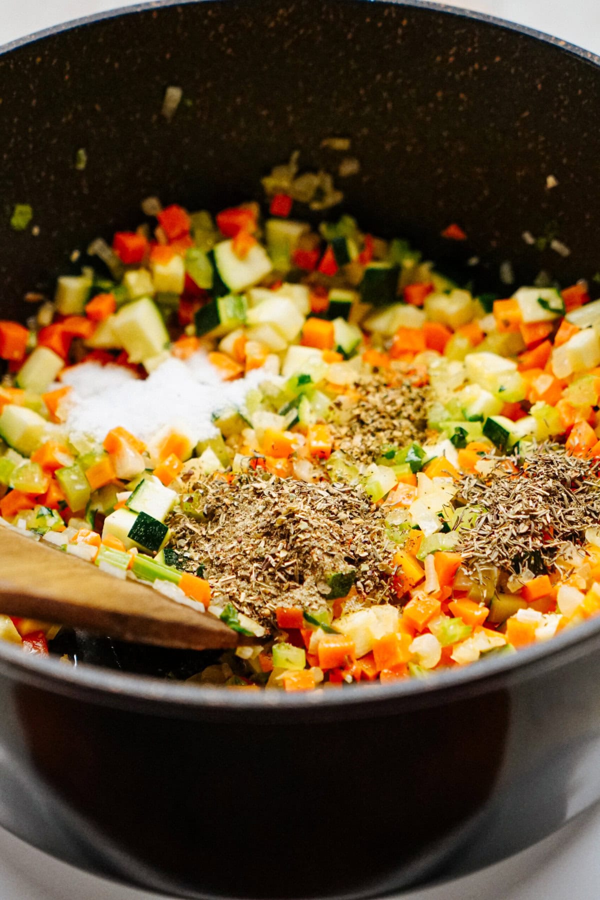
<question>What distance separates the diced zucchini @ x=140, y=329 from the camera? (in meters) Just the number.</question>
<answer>0.461</answer>
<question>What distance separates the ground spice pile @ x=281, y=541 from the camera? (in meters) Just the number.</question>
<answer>0.383</answer>
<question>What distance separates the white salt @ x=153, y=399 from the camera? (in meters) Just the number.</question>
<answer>0.446</answer>
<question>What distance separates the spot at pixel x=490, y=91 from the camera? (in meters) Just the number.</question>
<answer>0.442</answer>
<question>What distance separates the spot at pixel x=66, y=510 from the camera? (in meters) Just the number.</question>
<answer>0.435</answer>
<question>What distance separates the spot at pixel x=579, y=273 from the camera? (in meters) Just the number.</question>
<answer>0.458</answer>
